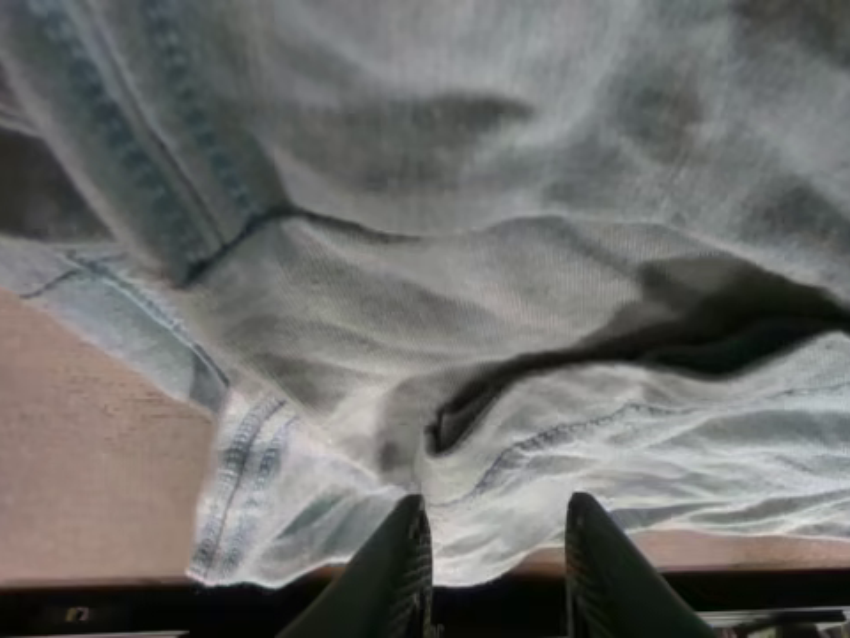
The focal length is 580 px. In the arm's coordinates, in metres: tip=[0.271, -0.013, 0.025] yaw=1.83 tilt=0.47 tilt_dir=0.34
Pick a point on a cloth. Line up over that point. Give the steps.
Cloth: at (620, 250)
Spot straight below the gripper: (492, 351)
Offset right in the picture ≈ 0.022 m
Offset up in the picture ≈ 0.025 m
Picture right, in the arm's axes = (cos(yaw), sin(yaw)) = (cos(1.83), sin(1.83)) = (-0.256, 0.967)
Picture up, in the arm's axes = (-sin(yaw), cos(yaw)) = (-0.967, -0.256)
Move = offset right × picture right + offset up × picture up = 0.022 × (-0.256, 0.967) + 0.025 × (-0.967, -0.256) = (-0.030, 0.015) m
Goal = tip + move = (0.271, -0.013) + (-0.030, 0.015) = (0.241, 0.002) m
Distance to move = √((-0.030)² + 0.015²) = 0.034 m
Lined up before moving (within 0.02 m)? 0.034 ≥ 0.02, so no
